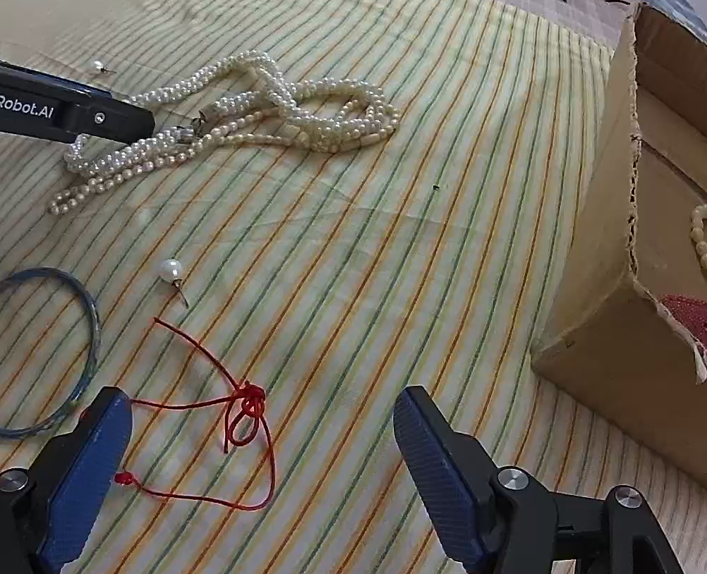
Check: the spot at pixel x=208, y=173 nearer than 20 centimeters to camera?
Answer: Yes
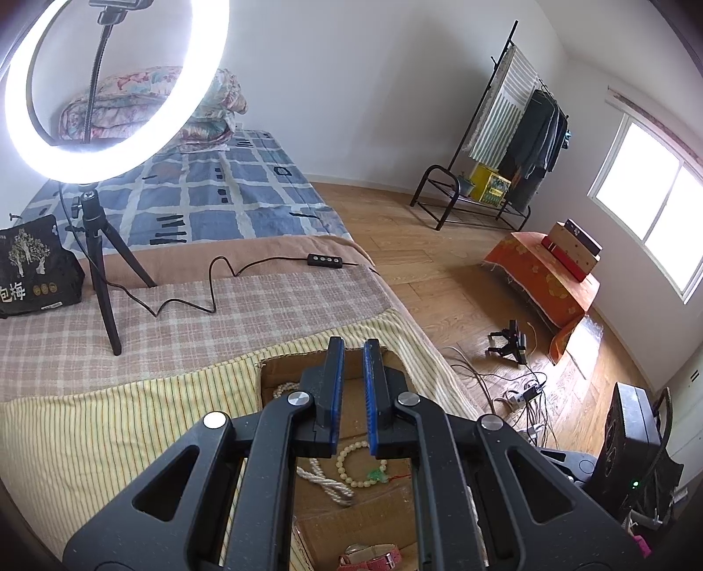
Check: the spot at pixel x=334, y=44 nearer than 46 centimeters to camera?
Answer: No
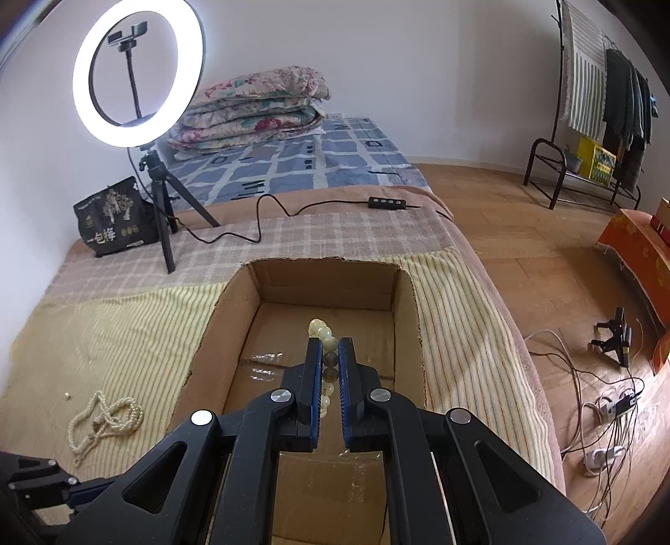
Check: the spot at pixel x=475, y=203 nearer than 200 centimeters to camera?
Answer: Yes
